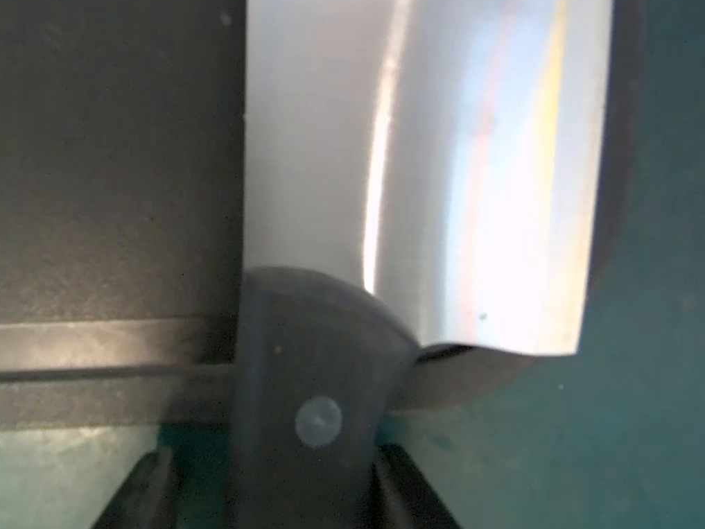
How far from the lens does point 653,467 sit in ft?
0.399

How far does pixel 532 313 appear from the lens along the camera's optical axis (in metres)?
0.105

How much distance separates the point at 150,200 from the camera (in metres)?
0.085

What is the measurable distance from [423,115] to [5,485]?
0.362 ft

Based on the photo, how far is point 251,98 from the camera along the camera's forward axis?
0.278 feet

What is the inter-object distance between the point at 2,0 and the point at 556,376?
0.433 ft

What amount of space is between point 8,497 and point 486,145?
11.8 centimetres

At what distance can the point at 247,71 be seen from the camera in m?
0.085

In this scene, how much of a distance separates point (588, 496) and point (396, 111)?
9.0cm

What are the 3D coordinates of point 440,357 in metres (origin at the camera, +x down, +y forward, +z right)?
(0.017, 0.103, 0.017)

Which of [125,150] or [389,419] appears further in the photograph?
[389,419]

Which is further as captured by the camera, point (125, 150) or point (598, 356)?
point (598, 356)

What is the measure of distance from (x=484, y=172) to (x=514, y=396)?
0.151 ft

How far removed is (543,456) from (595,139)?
64 millimetres

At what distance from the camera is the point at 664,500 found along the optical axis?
0.406 ft

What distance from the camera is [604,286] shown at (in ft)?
0.364

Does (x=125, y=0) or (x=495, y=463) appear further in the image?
(x=495, y=463)

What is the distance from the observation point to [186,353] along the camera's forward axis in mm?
92

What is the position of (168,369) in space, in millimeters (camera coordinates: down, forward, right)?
(20, 92, -38)

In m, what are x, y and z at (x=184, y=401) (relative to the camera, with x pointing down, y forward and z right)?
(0.026, 0.094, -0.035)

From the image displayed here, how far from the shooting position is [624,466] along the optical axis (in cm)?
12.0
